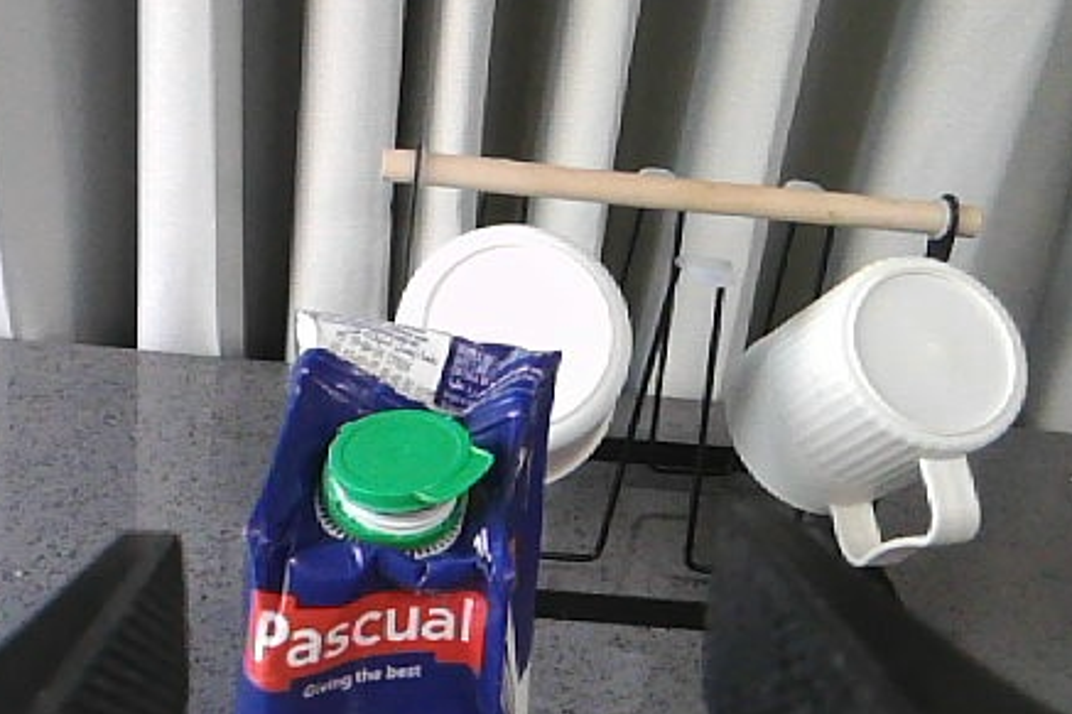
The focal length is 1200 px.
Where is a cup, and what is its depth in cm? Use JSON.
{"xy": [899, 371], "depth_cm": 43.2}
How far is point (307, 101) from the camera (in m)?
0.632
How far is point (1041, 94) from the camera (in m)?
0.634
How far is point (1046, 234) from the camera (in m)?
0.690
